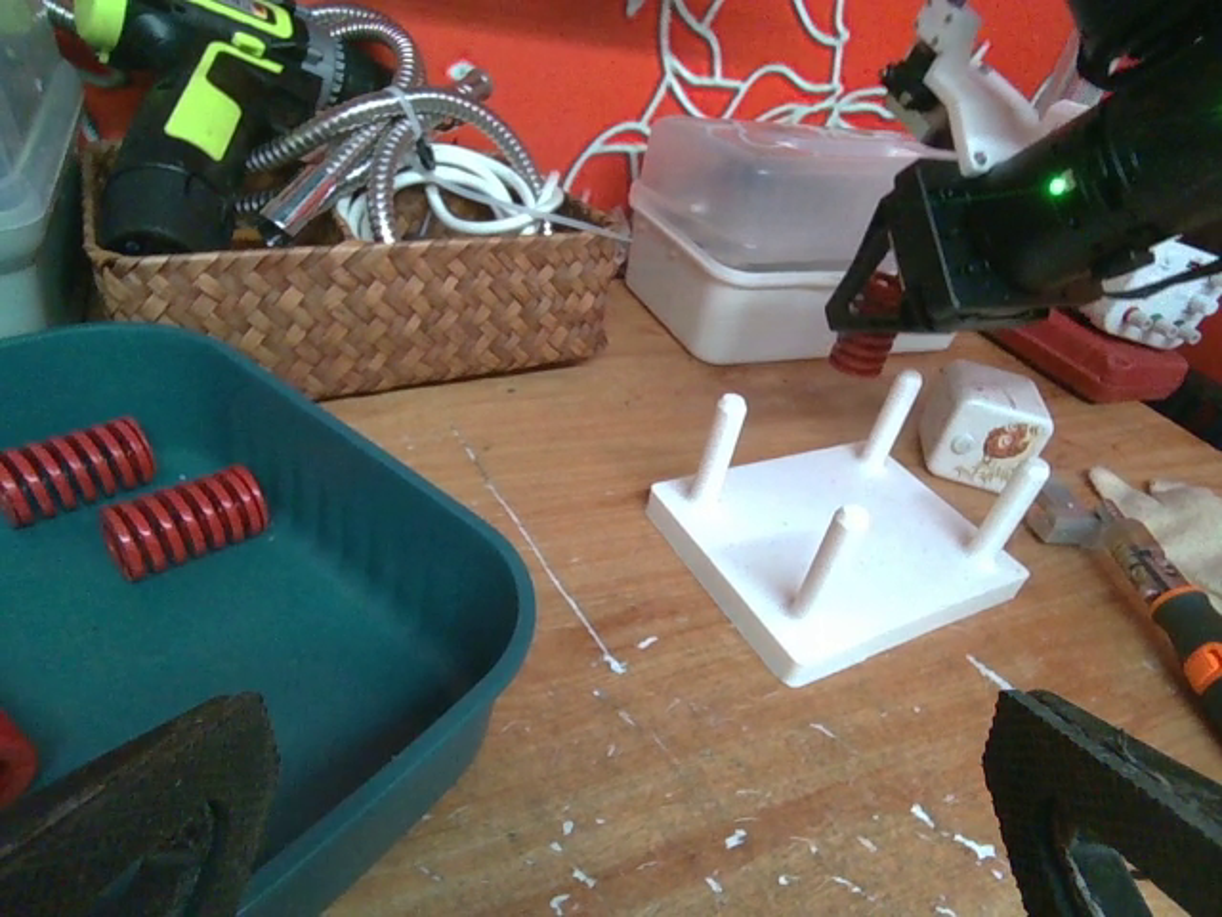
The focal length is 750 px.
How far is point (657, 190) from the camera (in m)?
0.529
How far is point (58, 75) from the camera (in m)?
0.362
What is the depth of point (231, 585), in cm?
28.7
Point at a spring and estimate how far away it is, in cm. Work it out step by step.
Position in the image: (52, 476)
Edge pixels: (63, 433), (83, 503)
Apparent size = √((83 - 63)² + (503 - 433)²) = 73 px
Physical size ≈ 2.9 cm
Distance from the camera = focal length · physical size / apparent size = 750 · 2.9 / 73 = 29.8 cm
